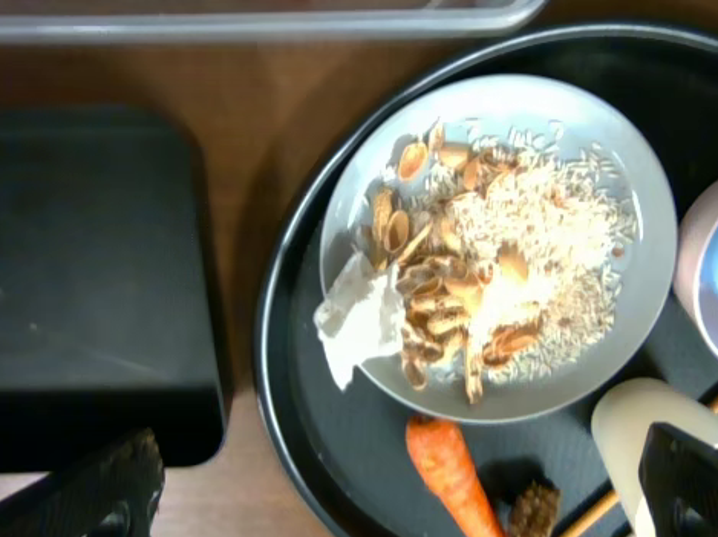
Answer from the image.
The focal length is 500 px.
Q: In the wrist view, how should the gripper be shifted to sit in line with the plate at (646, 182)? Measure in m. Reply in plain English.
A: Adjust 0.124 m right and 0.003 m up.
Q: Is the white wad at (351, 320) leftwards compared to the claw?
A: Yes
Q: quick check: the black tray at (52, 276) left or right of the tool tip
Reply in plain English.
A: Going by the photo, left.
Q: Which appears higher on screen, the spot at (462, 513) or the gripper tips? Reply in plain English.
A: The gripper tips are higher in the picture.
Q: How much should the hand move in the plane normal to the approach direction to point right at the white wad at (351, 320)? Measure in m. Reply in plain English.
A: Aligning the claw with the white wad at (351, 320) in the gripper frame takes 0.025 m left and 0.050 m down.
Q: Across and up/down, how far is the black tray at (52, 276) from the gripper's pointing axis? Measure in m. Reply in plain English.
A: Move the gripper 0.197 m left and 0.049 m down.
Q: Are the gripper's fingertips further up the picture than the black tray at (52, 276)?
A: No.
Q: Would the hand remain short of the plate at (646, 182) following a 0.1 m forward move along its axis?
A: Yes
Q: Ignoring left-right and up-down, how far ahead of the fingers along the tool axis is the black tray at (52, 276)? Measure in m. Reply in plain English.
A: 0.177 m from the fingertips.
